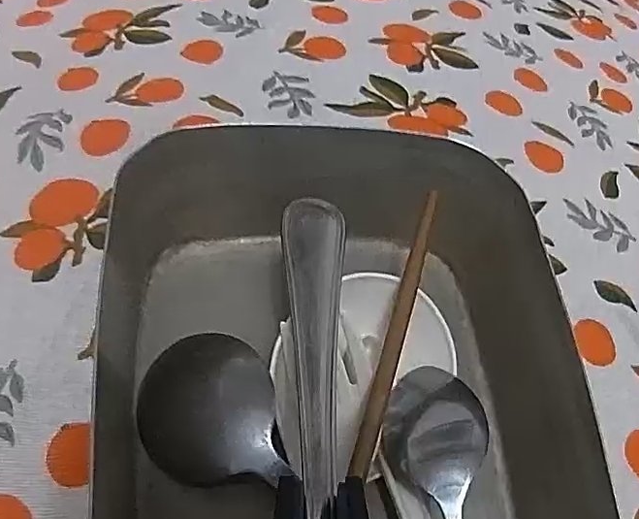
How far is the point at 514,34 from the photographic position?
35.1 cm

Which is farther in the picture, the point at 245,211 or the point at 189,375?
the point at 245,211

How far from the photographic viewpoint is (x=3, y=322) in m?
0.185

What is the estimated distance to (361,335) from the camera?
0.163 metres

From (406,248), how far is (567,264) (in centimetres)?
7.6

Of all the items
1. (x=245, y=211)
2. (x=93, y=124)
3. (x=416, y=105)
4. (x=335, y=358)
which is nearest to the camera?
(x=335, y=358)

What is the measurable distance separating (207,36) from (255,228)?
142 mm

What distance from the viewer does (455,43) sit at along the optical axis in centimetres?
32.9

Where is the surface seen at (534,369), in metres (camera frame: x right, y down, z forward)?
(0.064, 0.031, 0.167)

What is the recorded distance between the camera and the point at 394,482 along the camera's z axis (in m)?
0.144

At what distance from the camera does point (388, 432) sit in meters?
0.154

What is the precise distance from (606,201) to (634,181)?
0.032m

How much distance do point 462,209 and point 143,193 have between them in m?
0.103

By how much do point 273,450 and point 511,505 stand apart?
0.079 meters

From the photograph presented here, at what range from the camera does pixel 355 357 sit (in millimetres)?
160

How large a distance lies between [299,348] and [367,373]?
23 millimetres

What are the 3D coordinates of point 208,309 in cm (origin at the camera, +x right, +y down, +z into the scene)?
(-3.7, 1.6, 19.6)

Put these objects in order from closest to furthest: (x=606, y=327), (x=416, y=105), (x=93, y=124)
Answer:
1. (x=606, y=327)
2. (x=93, y=124)
3. (x=416, y=105)

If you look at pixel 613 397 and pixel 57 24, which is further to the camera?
pixel 57 24

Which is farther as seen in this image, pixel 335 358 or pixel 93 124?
pixel 93 124

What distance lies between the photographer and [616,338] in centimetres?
22.0

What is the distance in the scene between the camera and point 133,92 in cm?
26.1

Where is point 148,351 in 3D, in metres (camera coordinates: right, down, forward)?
(-0.055, 0.029, 0.184)
